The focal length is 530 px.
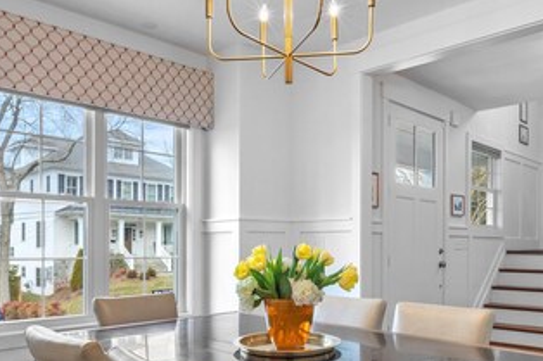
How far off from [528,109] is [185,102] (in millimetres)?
5274

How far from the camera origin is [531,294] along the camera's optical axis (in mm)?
5647

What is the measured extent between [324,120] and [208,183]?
106cm

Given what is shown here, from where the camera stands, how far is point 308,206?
14.0 feet

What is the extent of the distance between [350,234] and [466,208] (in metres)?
2.20

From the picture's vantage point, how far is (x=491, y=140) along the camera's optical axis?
6.31 metres

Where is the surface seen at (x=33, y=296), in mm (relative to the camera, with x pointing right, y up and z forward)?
(-1543, -774, 3497)

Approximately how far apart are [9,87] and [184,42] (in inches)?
52.2

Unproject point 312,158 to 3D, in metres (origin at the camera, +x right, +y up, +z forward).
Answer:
(0.34, 0.16, 4.30)

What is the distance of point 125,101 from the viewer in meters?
3.89

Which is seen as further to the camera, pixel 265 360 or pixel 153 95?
pixel 153 95

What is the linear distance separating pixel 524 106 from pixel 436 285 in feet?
11.7

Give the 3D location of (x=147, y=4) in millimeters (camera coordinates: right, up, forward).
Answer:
(-772, 1097, 3634)

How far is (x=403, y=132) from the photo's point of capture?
475cm

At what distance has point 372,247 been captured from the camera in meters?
4.10

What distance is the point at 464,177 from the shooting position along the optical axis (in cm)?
559

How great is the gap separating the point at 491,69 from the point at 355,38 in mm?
1350

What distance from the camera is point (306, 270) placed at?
1.75 metres

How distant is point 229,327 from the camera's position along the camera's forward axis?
233cm

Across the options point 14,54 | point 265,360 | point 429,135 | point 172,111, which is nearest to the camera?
point 265,360

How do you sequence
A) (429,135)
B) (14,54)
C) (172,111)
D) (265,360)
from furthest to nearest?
(429,135) > (172,111) > (14,54) > (265,360)

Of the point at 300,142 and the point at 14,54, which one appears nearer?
the point at 14,54

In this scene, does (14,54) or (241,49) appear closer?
(14,54)
